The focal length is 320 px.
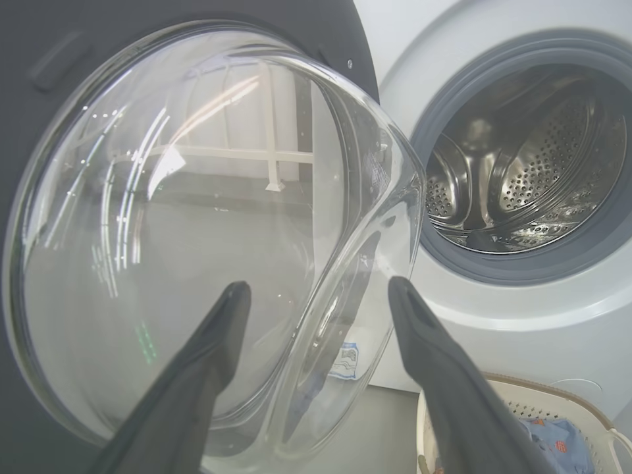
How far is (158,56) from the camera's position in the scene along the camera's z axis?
0.490 ft

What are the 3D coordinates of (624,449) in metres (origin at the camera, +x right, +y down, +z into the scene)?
(0.446, 0.308, 0.415)

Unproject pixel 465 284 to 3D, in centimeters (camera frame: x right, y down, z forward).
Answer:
(24.5, 7.8, 51.7)

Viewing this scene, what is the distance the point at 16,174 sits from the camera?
11.3 cm

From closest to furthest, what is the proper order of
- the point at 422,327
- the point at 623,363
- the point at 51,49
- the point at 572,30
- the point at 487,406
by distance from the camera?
1. the point at 487,406
2. the point at 422,327
3. the point at 51,49
4. the point at 572,30
5. the point at 623,363

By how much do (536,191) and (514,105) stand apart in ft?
0.678

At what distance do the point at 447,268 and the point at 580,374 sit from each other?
0.319 m

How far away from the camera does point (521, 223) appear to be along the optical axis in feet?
2.514

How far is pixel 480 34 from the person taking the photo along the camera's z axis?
1.201 ft

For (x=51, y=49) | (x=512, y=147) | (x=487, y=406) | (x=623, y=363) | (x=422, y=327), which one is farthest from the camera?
(x=512, y=147)

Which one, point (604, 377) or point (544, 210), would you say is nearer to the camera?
point (604, 377)

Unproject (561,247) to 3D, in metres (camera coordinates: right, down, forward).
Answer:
(0.375, 0.016, 0.474)

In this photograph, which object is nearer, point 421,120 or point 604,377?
point 421,120

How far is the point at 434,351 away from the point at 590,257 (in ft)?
1.748

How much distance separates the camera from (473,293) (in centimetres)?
52.0

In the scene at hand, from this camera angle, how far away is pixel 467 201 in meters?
0.793

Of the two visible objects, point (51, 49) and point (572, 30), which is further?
point (572, 30)

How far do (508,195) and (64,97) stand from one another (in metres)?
0.843

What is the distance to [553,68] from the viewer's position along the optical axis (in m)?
0.362

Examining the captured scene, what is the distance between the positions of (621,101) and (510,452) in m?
0.500

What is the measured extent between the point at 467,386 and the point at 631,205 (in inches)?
20.81

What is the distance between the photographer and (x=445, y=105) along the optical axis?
406 mm

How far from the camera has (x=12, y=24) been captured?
0.106 metres
